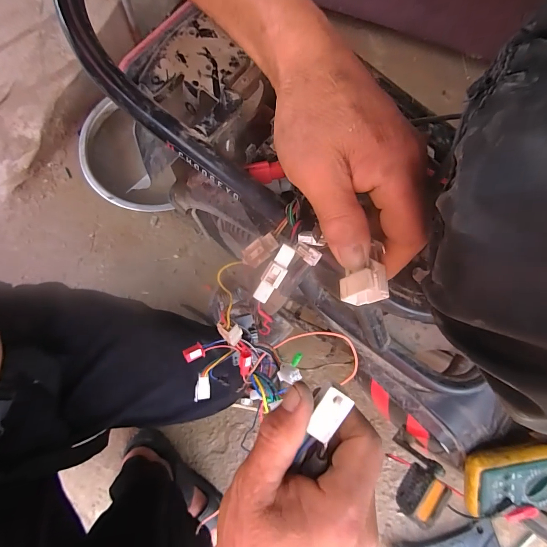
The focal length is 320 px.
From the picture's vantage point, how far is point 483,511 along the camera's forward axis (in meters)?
0.419

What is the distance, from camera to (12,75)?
0.922m

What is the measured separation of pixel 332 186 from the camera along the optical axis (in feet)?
0.537

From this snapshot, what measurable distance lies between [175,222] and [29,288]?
0.410 m

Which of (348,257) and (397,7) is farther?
(397,7)

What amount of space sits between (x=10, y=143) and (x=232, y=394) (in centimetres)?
92.2

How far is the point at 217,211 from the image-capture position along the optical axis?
451 mm

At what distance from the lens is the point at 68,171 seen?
91.7 centimetres

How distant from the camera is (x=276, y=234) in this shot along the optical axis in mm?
245

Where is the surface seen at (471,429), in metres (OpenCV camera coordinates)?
(0.255, 0.201, 0.414)

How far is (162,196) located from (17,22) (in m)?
0.683

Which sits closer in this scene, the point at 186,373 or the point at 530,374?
the point at 530,374

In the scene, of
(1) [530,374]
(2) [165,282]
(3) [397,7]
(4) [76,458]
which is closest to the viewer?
(1) [530,374]

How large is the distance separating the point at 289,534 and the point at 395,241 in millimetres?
160

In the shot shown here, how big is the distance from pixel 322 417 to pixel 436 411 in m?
0.309

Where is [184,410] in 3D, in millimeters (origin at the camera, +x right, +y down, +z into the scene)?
(-147, 227, 534)

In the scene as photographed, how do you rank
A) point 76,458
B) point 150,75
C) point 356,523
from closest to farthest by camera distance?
point 356,523 < point 150,75 < point 76,458

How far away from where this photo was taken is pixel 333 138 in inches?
6.24

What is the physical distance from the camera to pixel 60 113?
2.986 ft

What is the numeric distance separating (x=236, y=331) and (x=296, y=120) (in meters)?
0.205

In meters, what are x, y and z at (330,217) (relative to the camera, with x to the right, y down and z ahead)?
(0.031, -0.030, 0.173)

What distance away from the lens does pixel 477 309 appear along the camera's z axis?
0.350ft

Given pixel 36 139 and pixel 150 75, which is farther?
pixel 36 139
